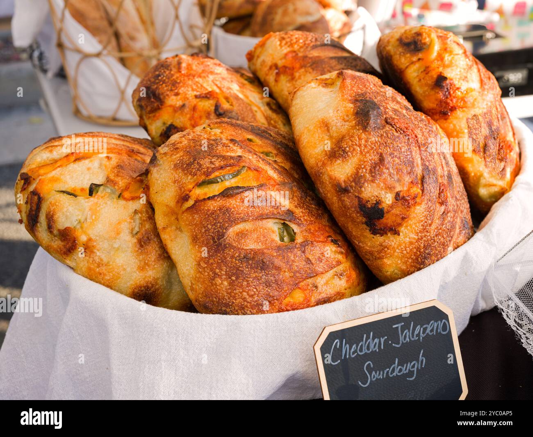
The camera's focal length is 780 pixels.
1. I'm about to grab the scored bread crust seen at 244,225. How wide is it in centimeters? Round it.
13
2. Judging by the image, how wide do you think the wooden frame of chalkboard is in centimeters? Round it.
11
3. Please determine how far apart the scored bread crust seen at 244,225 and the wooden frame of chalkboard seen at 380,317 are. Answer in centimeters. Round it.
13
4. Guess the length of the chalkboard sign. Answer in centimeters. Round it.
11
